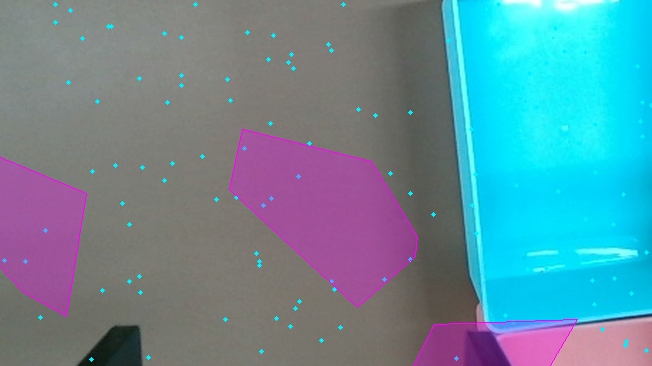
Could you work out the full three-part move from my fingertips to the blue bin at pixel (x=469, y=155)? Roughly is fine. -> 123 mm right, then 11 mm up, then 319 mm forward.
